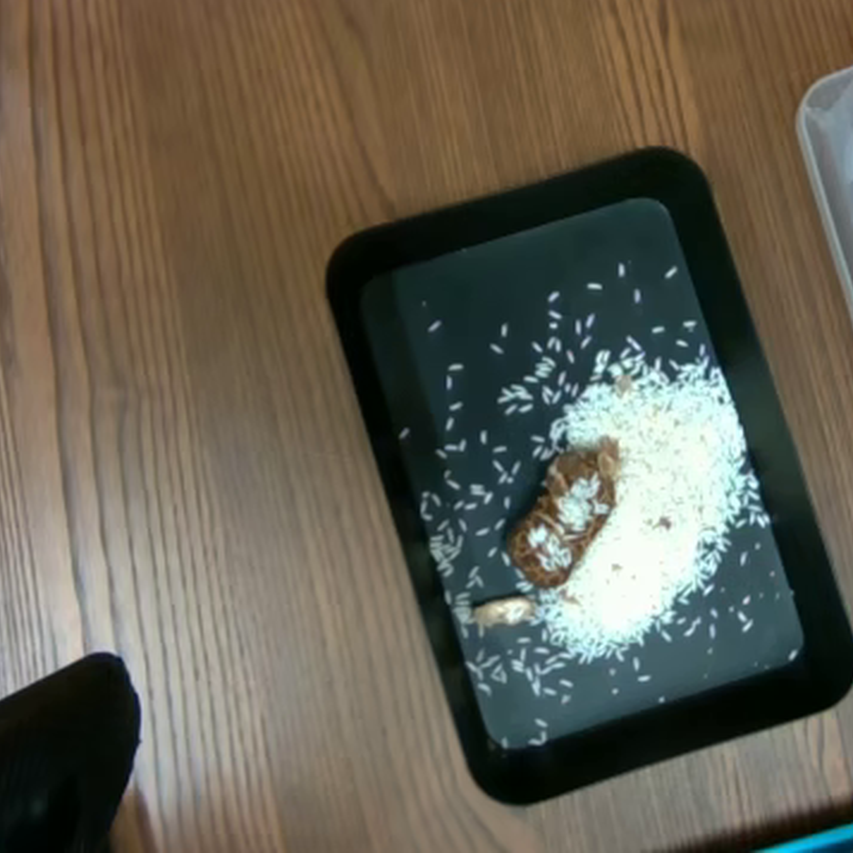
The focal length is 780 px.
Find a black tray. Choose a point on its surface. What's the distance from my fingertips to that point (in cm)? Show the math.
Where the fingertips would meet: pixel (502, 700), depth ≈ 9.5 cm
Black tray: pixel (455, 271), depth ≈ 39.6 cm
Forward = object depth - fingertip depth = 39.6 - 9.5 = 30.1 cm
Right of the fingertips ≈ -2.7 cm
Down from the fingertips ≈ -11.3 cm
Distance = √(forward² + right² + down²) = √(30.1² + (-2.7)² + (-11.3)²) = 32.3 cm
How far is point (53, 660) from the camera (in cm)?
38.4
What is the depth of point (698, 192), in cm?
37.5
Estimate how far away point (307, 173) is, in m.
0.400
